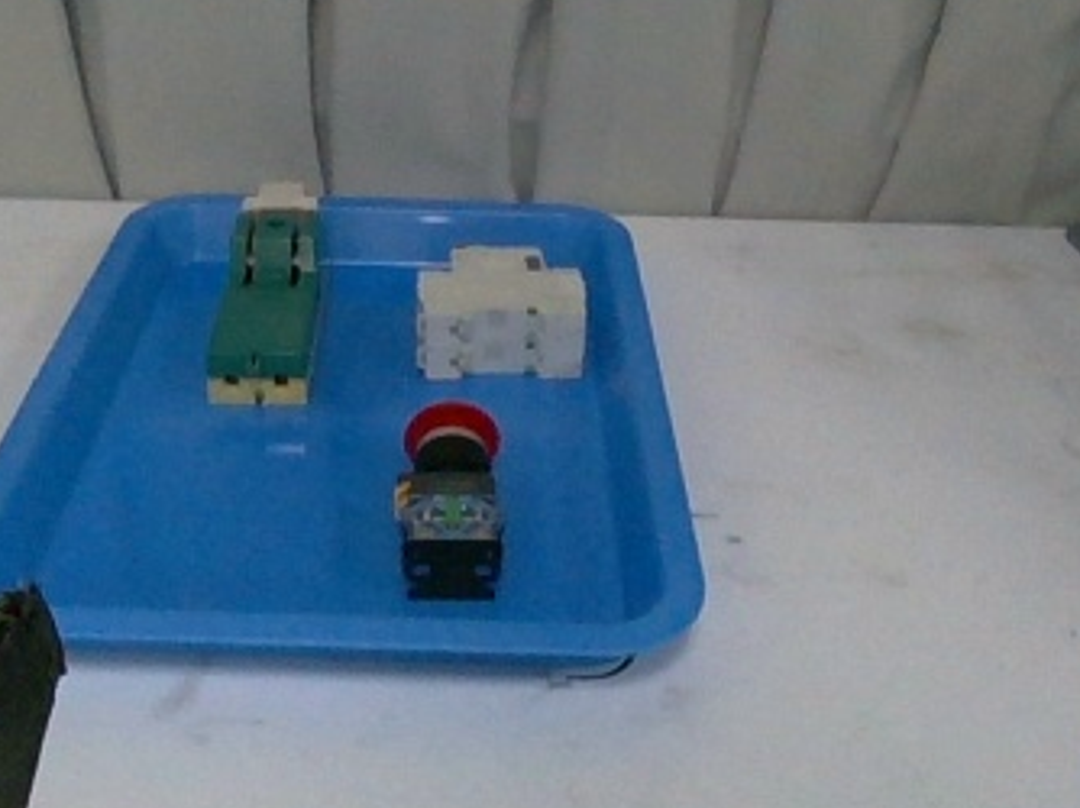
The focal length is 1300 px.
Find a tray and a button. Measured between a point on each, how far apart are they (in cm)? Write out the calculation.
Tray: at (137, 512), depth ~ 50.9 cm
Button: at (451, 496), depth ~ 47.1 cm
Offset in the image plane ~ 12.4 cm
Depth offset = 50.9 - 47.1 = 3.8 cm
Total distance = sqrt(offset in the image plane**2 + depth offset**2) = sqrt(12.4**2 + 3.8**2) = 13.0 cm
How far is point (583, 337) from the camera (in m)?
0.59
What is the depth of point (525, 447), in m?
0.55
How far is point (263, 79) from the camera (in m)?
0.68
